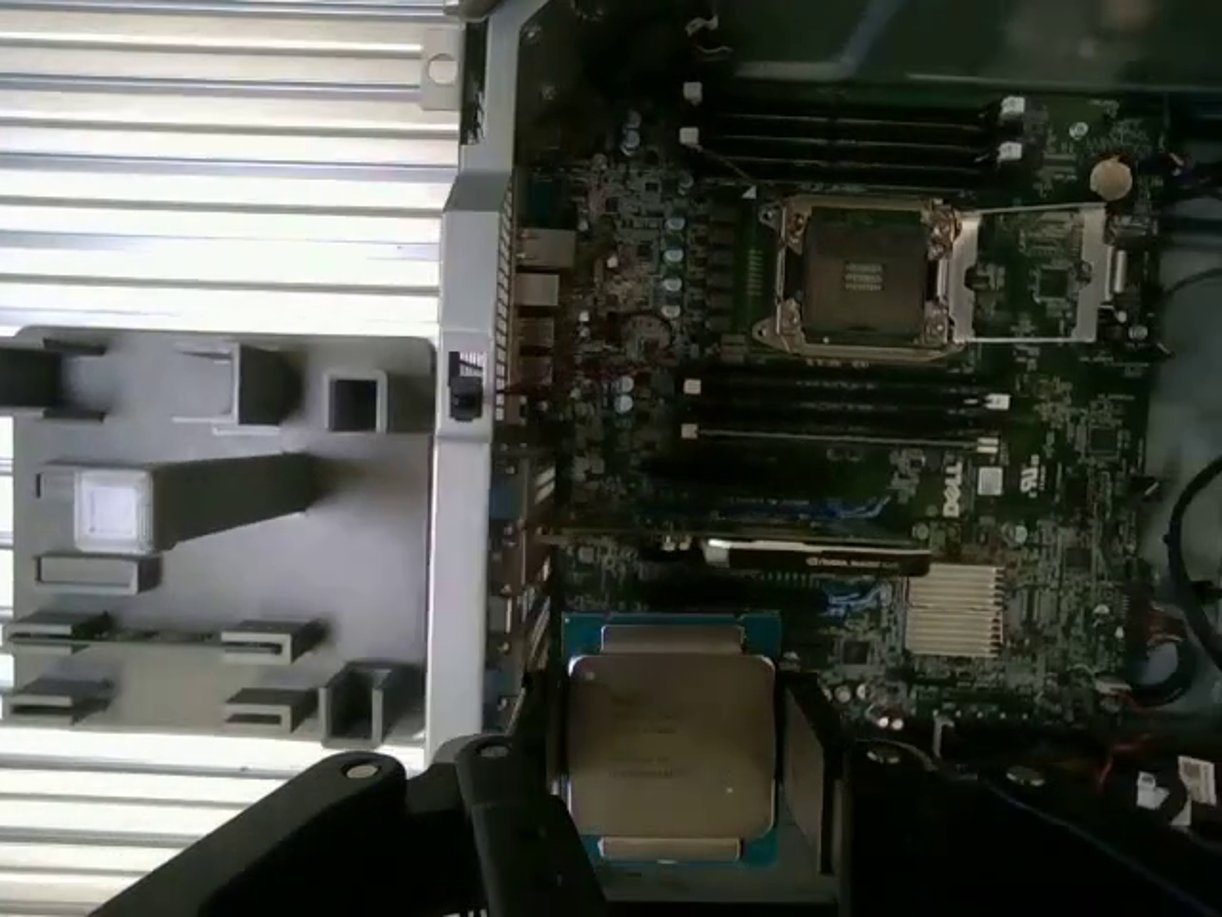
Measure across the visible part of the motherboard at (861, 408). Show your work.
Real size ≈ 30.1 cm
Edges: (521, 402), (1144, 414)
Size in pixels = sqrt((1144 - 521)^2 + (414 - 402)^2) = 623 px
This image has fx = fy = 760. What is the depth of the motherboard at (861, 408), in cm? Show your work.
Depth = focal length * real size / size in pixels = 760 * 30.1 / 623 = 36.7 cm
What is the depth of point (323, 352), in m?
0.38
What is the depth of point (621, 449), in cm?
36.6
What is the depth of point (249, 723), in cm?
37.3
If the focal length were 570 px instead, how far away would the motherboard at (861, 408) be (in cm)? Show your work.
Depth = focal length * real size / size in pixels = 570 * 30.1 / 623 = 27.5 cm
